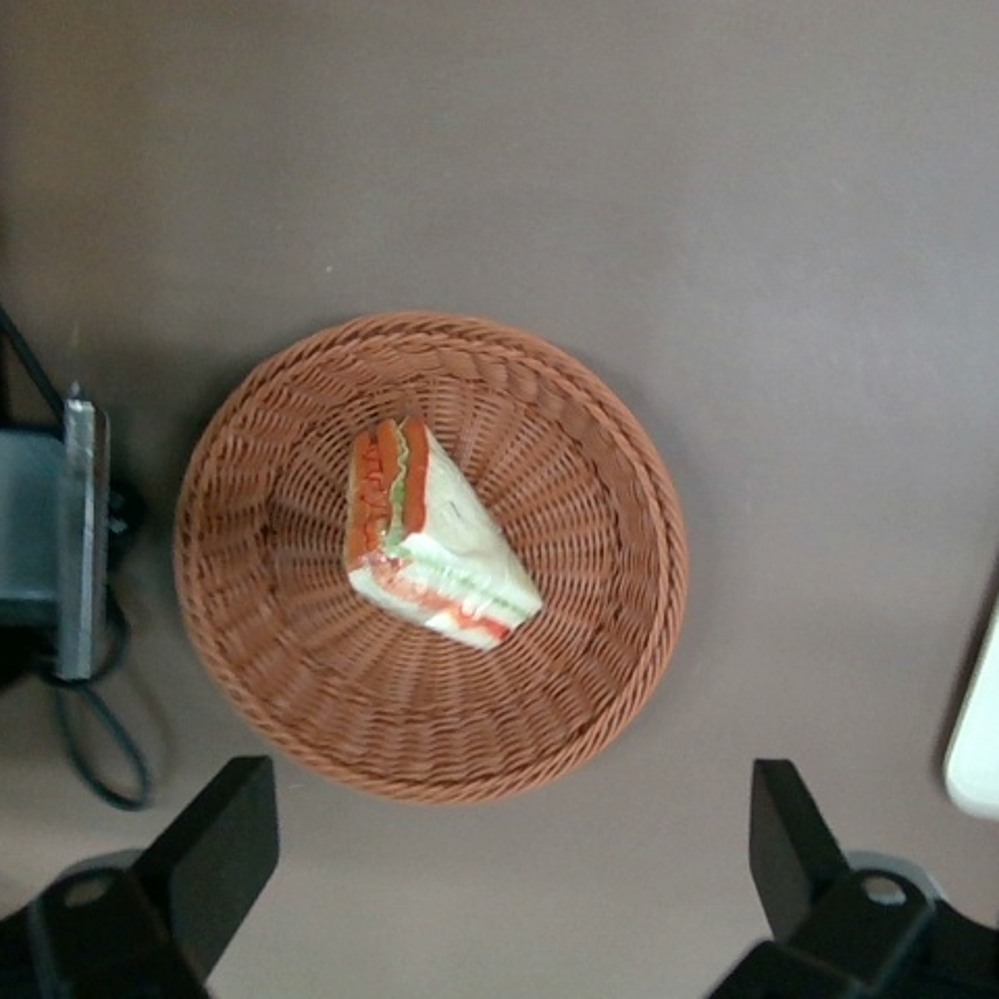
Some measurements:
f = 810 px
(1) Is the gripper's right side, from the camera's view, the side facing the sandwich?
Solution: no
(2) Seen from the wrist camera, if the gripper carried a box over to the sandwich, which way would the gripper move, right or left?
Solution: left
